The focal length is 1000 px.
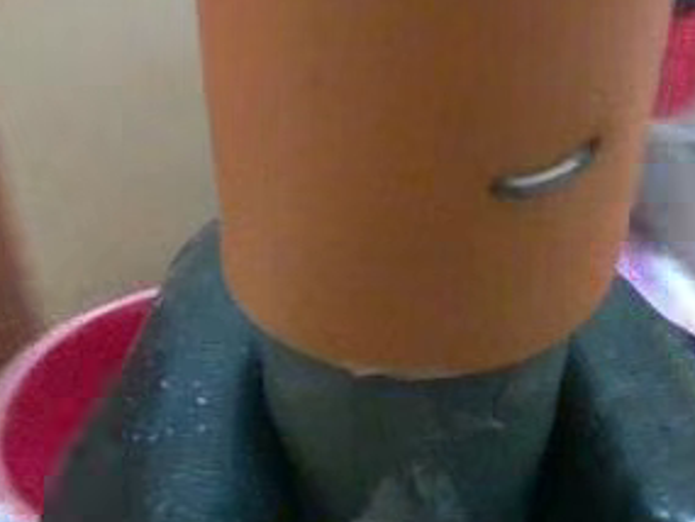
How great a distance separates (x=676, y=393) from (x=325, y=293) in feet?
0.085

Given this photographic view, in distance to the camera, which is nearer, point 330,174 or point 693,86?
point 330,174

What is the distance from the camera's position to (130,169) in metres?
0.867

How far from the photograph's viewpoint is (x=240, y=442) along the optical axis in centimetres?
6.4

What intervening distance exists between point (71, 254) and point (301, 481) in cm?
86.3

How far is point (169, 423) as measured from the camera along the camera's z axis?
2.48 inches

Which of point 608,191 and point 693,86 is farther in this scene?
point 693,86

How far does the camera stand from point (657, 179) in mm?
758

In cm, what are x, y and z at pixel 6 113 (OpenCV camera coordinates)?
(-28.4, -12.3, 79.8)

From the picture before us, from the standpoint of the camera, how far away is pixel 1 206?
2.762 ft

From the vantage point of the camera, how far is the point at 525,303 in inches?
2.30

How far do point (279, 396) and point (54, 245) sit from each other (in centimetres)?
85.8

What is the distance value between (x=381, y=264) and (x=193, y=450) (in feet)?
0.057

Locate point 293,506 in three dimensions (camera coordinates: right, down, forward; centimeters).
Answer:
(-0.4, 1.7, 6.9)

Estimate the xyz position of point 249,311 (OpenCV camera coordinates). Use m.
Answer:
(-0.006, 0.003, 0.063)

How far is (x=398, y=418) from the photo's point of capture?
0.202 feet

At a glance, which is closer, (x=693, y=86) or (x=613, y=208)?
(x=613, y=208)

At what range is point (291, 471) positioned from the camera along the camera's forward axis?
68mm

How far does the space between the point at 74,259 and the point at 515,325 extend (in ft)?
2.886

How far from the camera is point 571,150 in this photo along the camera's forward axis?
0.056m
